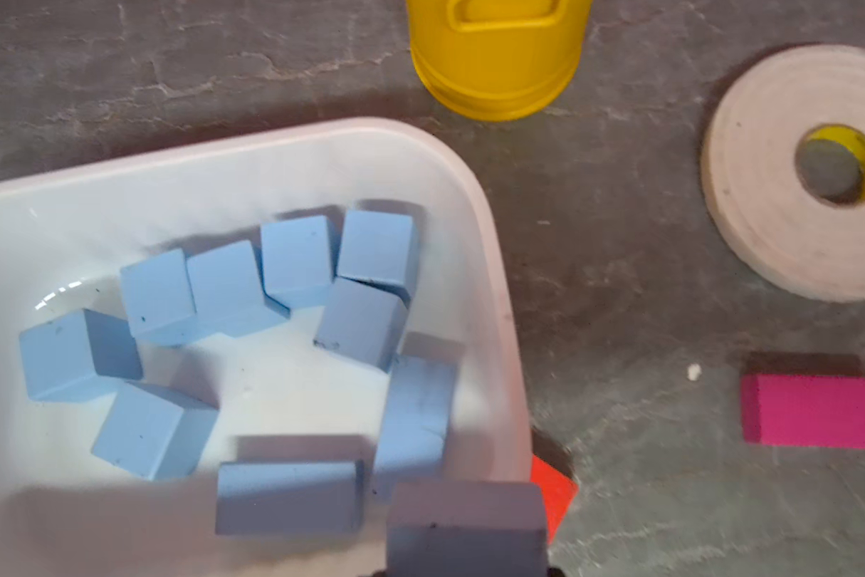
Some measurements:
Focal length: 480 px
Would turning the camera left reduce the error in centring the pale blue block near (278, 498)? Format: JSON -> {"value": "yes"}
If you ran np.flipud on the photo, which side would the pink block near (795, 409) appear on, left or right? Format: JSON -> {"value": "right"}
With a horizontal ruler's zero at the left edge of the photo, which has the smaller reading, the blue cube near (363, 320) or the pink block near (795, 409)? Format: JSON -> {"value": "the blue cube"}
Which appears later when sweeping across the photo from left to right, the small blue block near (159, 424) or the blue cube near (363, 320)? Format: JSON -> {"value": "the blue cube"}
